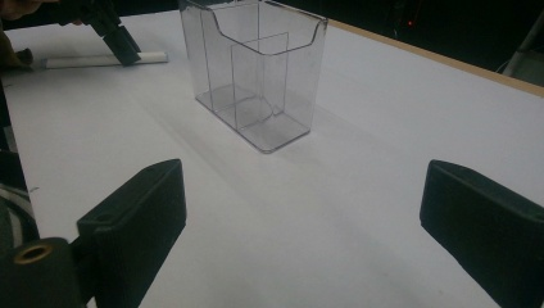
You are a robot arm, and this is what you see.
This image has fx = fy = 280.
> how far pixel [508, 144] from pixel [518, 58]
I need it in inches. Tell me briefly.
Straight-line distance, pixel [508, 144] to pixel [518, 58]: 58.5 inches.
> What's the distance to pixel [518, 58] from the camera position, in inches? Answer in a sentence.
Measured from the camera, pixel [518, 58] is 52.0 inches away.
> I'd like to know which is nearer the camera: pixel [239, 99] or pixel [453, 295]. Answer in a sentence.
Of the two, pixel [239, 99] and pixel [453, 295], the one nearest the camera is pixel [453, 295].
